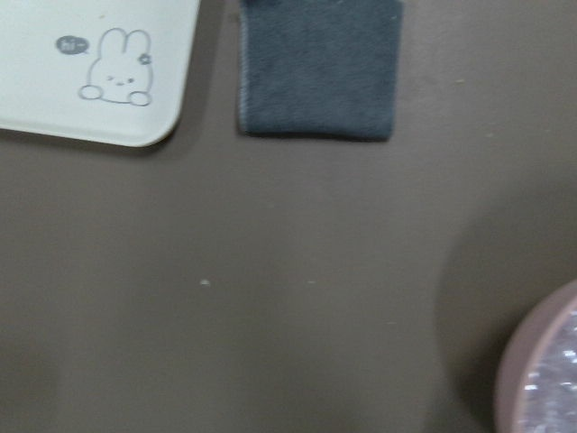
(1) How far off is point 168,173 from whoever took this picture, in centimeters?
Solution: 32.9 cm.
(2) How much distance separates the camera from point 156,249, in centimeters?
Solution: 32.4 cm.
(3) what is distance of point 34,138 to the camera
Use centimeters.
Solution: 33.5 cm.
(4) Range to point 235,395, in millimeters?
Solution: 318 mm.
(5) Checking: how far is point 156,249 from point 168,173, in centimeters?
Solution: 6.0 cm.
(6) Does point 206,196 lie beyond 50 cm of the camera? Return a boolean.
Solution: False
